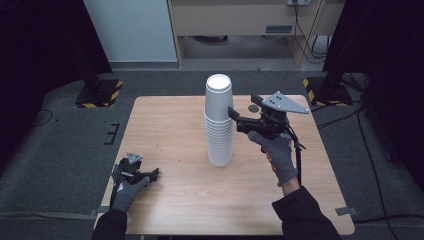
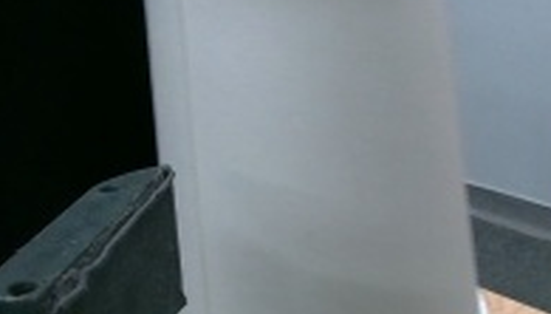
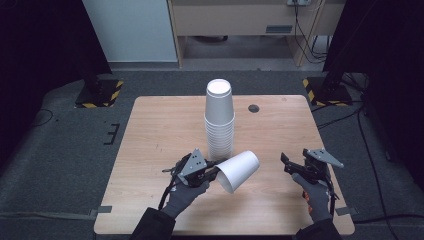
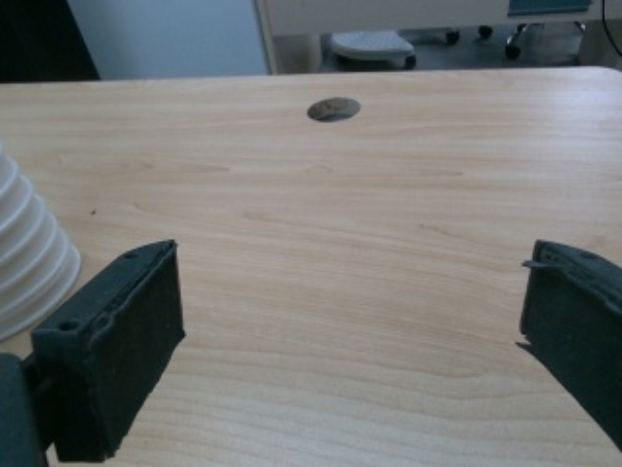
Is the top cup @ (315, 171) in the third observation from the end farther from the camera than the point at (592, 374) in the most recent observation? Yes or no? Yes.
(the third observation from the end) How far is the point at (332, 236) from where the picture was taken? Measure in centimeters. 13.2 cm.
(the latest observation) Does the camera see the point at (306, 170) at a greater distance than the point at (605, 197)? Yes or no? Yes.
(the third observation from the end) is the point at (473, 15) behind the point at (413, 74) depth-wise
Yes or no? Yes.
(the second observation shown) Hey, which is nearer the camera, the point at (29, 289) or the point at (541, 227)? The point at (29, 289).
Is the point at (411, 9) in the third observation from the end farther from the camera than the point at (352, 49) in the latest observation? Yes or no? No.
